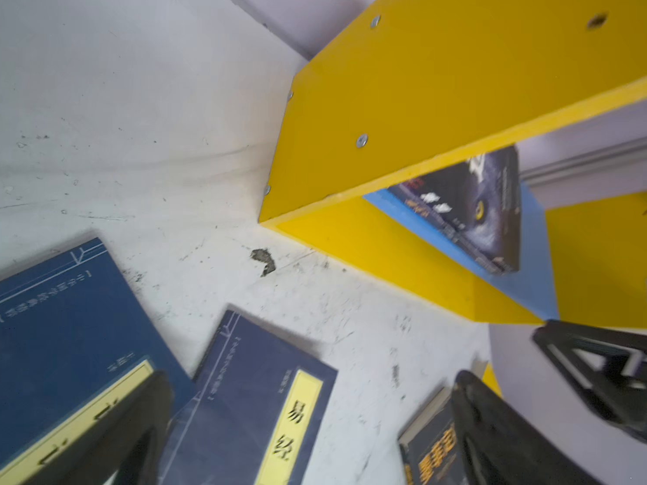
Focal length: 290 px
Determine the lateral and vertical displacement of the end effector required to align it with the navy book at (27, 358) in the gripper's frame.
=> left by 6.7 inches, down by 2.4 inches
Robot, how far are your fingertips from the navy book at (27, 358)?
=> roughly 7.5 inches
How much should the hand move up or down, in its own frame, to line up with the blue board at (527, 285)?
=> down by 6.9 inches
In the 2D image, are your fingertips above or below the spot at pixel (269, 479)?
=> above
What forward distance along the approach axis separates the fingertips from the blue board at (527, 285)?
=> roughly 10.6 inches
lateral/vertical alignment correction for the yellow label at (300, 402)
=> left by 0.4 inches, down by 7.3 inches
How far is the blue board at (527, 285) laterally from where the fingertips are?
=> right by 12.1 inches
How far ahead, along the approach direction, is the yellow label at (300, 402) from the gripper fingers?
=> roughly 4.7 inches
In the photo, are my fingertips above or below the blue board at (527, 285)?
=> below
